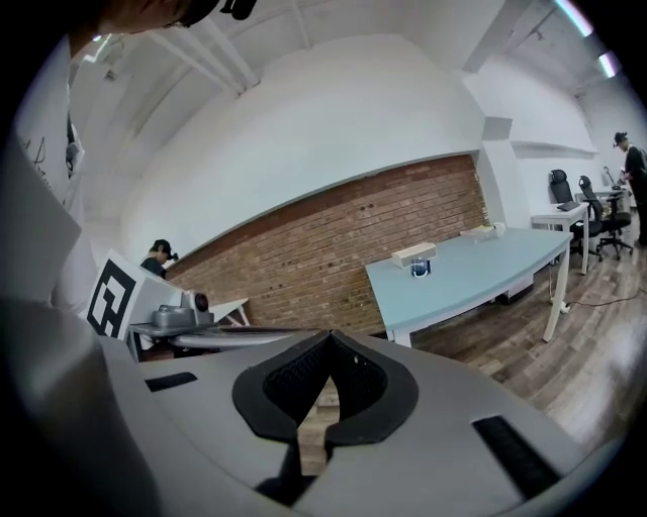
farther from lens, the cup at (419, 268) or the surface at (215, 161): The surface at (215, 161)
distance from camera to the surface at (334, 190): 113.8 cm
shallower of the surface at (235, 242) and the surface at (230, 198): The surface at (230, 198)
